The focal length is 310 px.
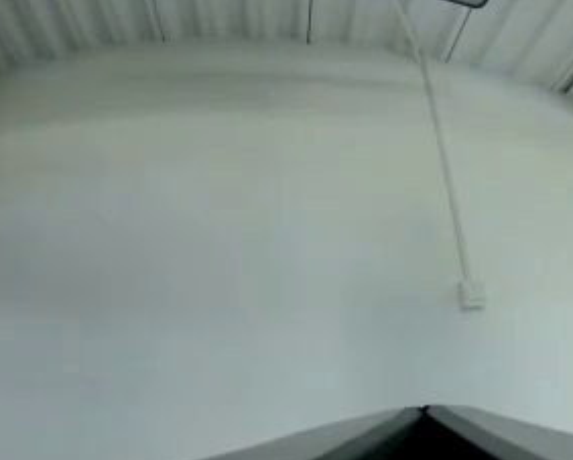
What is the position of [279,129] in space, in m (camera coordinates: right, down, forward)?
(-0.037, -0.365, 1.145)

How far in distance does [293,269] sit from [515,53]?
1.601 m

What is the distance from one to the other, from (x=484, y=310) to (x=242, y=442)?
0.784 meters

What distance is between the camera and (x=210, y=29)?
57.72 inches

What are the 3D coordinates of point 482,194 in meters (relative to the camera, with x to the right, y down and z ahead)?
(0.711, -0.146, 0.979)

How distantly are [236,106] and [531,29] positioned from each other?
4.796 feet

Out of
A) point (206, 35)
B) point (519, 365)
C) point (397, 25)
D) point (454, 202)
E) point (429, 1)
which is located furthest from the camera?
point (206, 35)

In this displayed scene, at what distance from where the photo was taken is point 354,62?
1337 millimetres

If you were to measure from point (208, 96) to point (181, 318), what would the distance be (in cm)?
84.4

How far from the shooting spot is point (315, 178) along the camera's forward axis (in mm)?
1038

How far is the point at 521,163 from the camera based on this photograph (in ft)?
3.425

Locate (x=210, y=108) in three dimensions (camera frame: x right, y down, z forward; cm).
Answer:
(-30.7, -45.6, 121.3)

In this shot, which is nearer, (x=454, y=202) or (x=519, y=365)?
(x=519, y=365)

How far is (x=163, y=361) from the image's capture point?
32.13 inches

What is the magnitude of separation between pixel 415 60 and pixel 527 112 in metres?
0.650

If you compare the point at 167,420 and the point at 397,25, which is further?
the point at 397,25

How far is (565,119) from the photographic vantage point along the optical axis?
1191mm

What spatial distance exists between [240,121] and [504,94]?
51.27 inches

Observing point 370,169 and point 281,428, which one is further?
point 370,169

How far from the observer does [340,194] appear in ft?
3.297

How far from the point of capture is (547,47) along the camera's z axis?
1110mm

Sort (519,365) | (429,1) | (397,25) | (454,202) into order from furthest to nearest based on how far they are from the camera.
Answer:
(397,25), (429,1), (454,202), (519,365)

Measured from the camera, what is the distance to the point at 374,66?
52.16 inches
